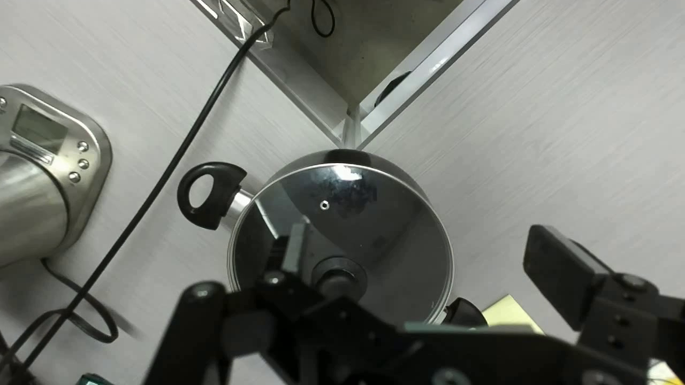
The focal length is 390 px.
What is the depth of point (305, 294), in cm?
10.9
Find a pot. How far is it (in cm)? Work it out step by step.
Location: (341, 201)
Edge pixels: (177, 195), (451, 253)
Apparent size = √((451 - 177)² + (253 - 195)²) = 280 px
Physical size ≈ 29.4 cm
Depth = focal length × physical size / apparent size = 390 × 29.4 / 280 = 41.0 cm
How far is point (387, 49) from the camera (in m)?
1.297
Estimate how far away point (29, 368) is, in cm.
65.2
